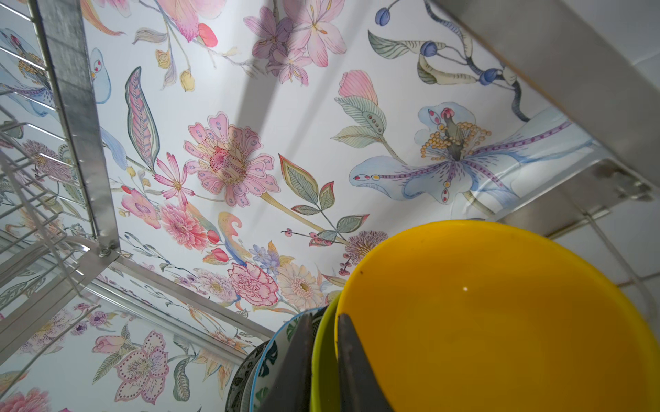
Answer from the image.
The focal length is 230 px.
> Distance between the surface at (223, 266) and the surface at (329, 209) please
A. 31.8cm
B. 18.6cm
A
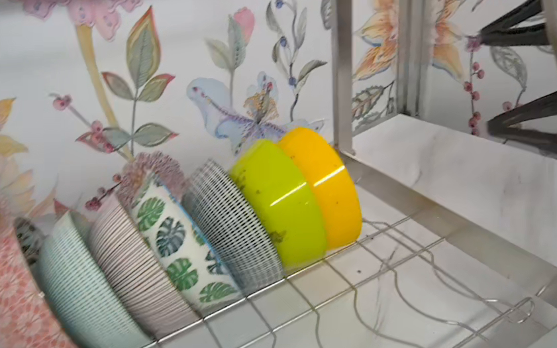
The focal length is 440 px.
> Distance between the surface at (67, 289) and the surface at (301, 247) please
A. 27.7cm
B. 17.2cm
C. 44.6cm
B
